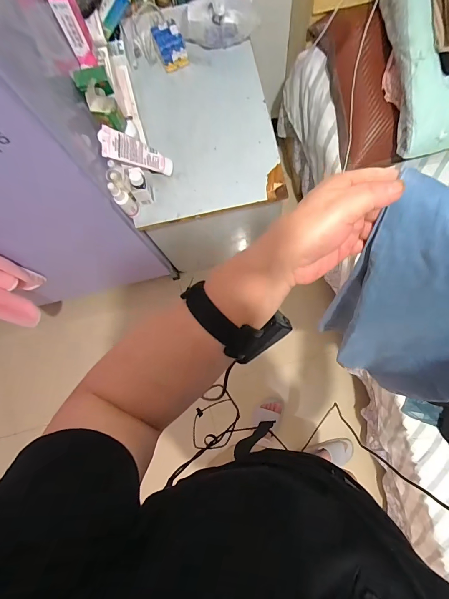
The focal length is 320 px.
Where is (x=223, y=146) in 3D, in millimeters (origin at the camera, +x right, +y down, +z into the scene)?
(13, -379, 932)

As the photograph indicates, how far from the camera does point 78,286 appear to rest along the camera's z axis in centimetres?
123.7

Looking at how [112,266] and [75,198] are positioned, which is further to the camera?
[112,266]

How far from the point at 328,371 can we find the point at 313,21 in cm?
111.5

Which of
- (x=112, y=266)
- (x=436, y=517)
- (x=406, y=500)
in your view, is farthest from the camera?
(x=112, y=266)

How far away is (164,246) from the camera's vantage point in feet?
4.095

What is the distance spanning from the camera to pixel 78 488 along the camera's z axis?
35.5 centimetres

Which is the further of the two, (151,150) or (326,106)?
(326,106)

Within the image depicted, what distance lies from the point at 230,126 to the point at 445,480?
1.113 metres

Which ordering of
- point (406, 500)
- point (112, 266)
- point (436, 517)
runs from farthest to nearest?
point (112, 266), point (406, 500), point (436, 517)

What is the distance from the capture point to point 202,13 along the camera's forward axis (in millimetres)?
894

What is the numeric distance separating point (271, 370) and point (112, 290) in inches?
28.56

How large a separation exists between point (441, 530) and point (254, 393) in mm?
816

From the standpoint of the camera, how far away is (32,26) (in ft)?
2.690

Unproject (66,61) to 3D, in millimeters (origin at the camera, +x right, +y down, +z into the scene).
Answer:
(-349, -525, 916)

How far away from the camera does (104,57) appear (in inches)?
36.45

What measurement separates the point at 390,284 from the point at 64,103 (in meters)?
0.792

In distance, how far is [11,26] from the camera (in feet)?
2.499

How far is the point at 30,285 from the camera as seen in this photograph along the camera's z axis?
1.046 m

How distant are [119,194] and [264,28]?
2.736ft

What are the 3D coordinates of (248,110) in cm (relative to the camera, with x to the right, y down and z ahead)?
(7.7, -47.1, 93.9)

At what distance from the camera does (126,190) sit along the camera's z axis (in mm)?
833

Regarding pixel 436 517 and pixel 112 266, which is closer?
pixel 436 517
